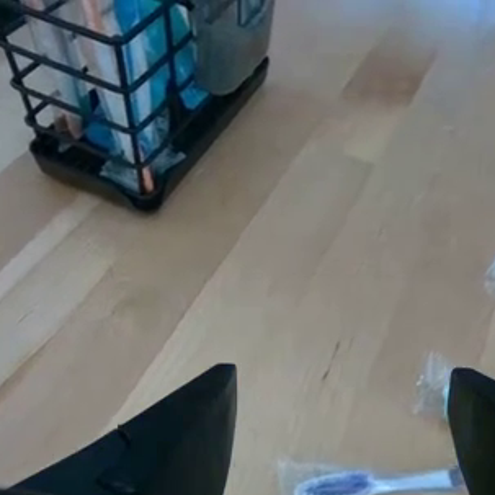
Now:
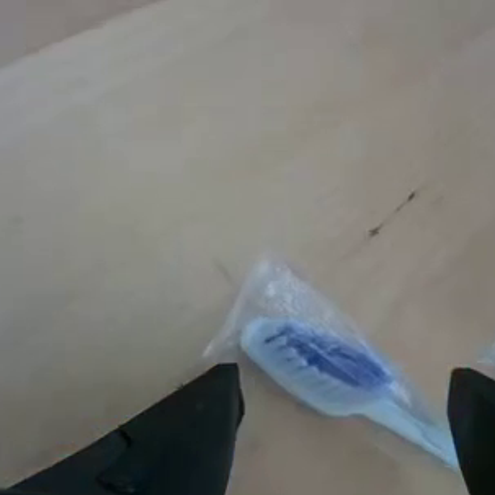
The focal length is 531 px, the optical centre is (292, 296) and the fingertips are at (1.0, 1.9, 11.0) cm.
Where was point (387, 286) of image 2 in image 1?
[344, 412]
